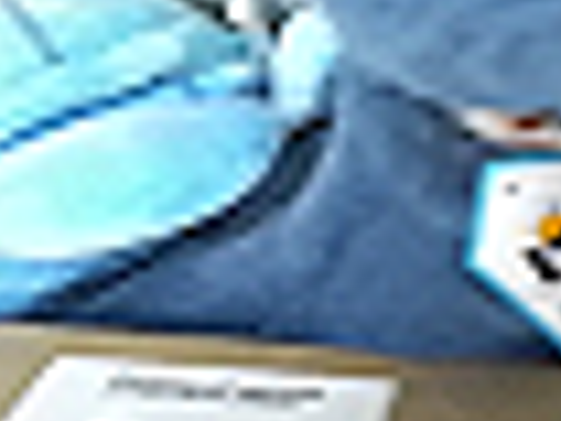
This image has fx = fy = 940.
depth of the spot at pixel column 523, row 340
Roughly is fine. 20 cm
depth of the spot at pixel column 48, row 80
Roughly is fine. 24 cm
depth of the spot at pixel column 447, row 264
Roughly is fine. 19 cm
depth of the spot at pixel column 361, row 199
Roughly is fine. 20 cm
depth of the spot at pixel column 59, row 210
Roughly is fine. 21 cm
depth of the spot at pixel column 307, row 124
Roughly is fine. 25 cm
